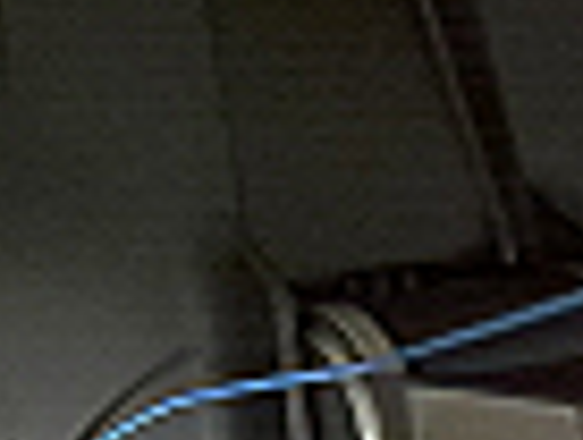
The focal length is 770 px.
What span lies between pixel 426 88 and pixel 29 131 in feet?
0.906

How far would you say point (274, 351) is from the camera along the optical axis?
0.421m

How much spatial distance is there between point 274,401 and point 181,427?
0.163 ft

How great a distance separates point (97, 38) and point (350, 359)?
225mm

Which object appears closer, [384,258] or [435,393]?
[435,393]

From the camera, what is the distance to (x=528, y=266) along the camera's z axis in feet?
1.666

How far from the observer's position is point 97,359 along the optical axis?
40.1 centimetres

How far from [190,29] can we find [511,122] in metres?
0.217

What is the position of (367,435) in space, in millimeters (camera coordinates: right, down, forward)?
(31, 95, 364)

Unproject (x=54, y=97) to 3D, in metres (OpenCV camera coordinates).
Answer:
(-0.133, -0.069, 0.416)

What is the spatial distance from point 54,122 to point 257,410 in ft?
0.622

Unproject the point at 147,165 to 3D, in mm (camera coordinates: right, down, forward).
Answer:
(-81, -31, 428)

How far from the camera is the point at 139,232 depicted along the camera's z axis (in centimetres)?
42.0

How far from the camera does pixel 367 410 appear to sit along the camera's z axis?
0.364 m

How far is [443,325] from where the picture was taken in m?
0.390

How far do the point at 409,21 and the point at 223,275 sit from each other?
0.246m

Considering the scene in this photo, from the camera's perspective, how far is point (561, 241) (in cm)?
52.2

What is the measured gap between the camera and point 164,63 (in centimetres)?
44.1

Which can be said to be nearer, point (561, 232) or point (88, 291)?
point (88, 291)

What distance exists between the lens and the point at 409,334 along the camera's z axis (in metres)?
0.384

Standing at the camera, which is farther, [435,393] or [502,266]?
[502,266]
